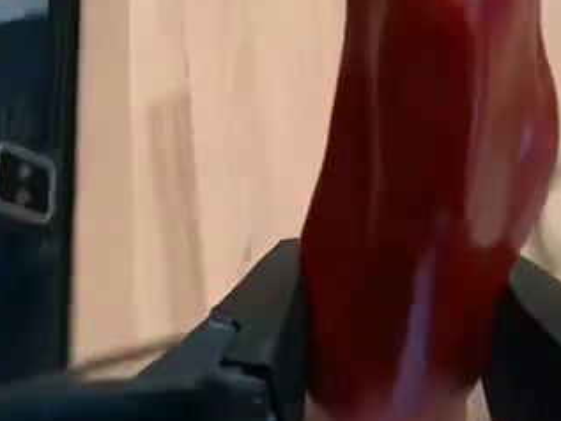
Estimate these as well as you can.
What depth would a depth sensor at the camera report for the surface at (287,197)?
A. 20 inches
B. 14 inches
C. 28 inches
B

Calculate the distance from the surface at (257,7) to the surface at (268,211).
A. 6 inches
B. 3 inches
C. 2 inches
A

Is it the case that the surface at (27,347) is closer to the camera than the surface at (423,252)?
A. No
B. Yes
A

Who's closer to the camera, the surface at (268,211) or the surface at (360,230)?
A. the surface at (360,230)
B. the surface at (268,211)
A

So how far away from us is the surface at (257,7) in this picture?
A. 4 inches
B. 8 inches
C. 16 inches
C

